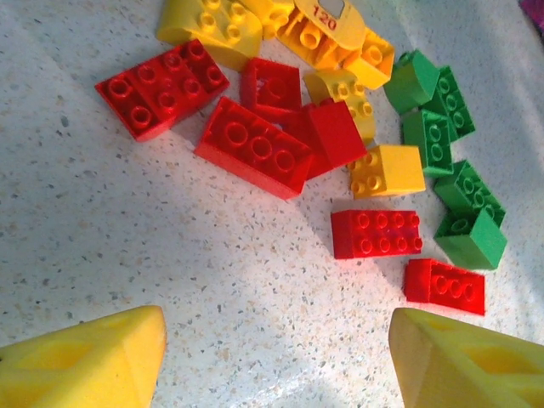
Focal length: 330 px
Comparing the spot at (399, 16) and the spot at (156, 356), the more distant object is the spot at (399, 16).
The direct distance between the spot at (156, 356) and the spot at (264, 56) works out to 7.9 inches.
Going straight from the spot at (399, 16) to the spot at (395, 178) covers 7.2 inches.
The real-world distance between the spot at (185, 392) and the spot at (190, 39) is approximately 7.6 inches.
